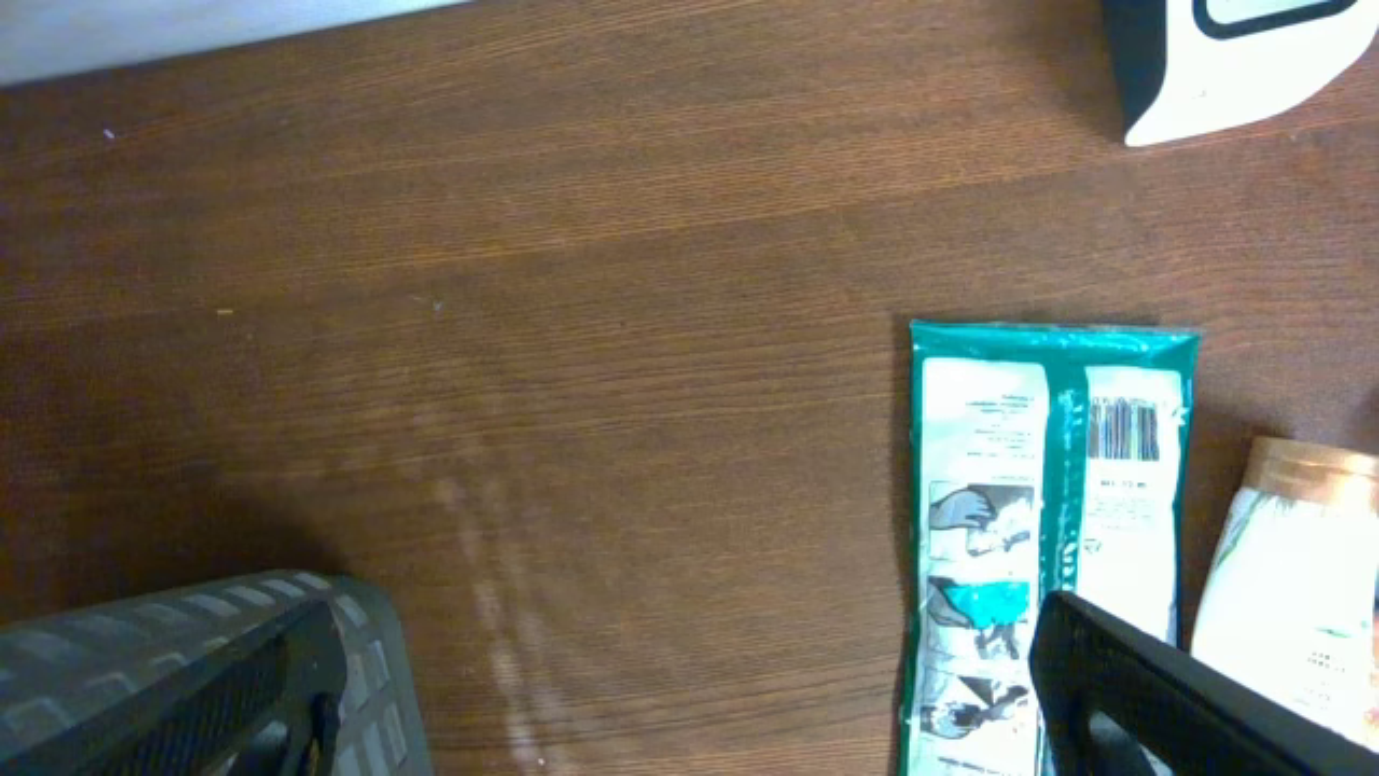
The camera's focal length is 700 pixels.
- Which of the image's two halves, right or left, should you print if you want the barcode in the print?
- right
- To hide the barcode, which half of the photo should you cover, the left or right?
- right
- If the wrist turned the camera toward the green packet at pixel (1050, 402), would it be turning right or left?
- right
